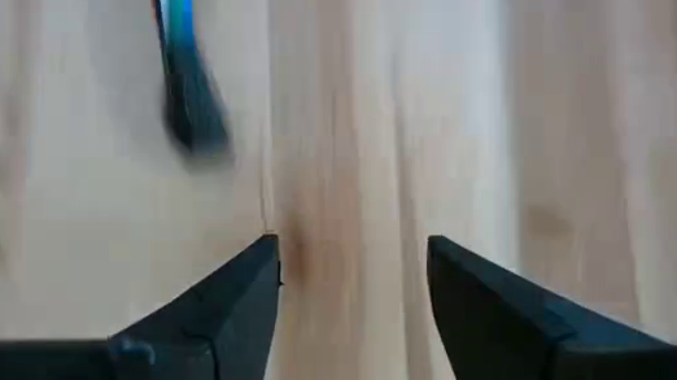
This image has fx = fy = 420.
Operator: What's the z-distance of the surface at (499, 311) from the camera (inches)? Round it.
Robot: 3 inches
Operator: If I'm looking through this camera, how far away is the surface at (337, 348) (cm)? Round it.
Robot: 14 centimetres
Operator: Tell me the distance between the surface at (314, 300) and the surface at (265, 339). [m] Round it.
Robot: 0.06 metres
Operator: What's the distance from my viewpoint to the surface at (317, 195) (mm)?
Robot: 148 millimetres
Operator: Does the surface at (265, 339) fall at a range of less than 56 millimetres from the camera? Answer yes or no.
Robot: no
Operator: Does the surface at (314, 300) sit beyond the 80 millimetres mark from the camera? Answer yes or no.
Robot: yes
